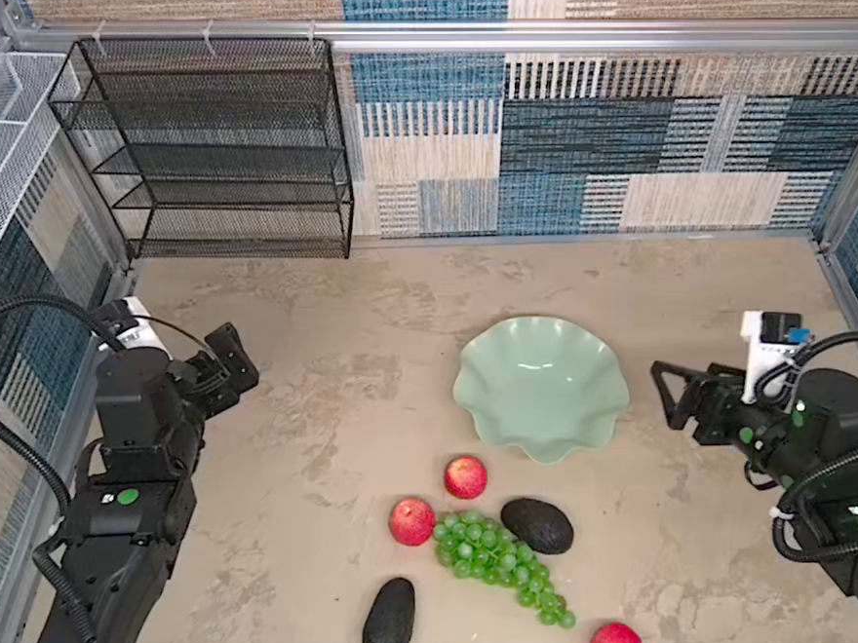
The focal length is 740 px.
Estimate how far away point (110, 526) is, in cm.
54.5
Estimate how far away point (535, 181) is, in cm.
119.7
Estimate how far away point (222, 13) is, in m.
0.96
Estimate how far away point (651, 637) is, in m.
0.84
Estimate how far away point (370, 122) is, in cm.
110.4
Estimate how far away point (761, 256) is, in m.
1.22
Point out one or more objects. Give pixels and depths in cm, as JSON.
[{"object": "black wire mesh shelf", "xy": [186, 146], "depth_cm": 112.5}]
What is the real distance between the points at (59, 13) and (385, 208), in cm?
52.5
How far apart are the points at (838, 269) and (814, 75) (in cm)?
36.2
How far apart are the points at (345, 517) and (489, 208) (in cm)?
55.8
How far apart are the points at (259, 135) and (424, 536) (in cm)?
63.2
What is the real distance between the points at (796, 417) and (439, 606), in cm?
45.7
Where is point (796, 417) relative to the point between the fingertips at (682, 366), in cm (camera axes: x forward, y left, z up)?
-18.2, -4.0, -3.1
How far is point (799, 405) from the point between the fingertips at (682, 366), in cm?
19.3
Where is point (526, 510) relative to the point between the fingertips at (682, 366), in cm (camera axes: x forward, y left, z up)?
6.9, 16.6, -17.8
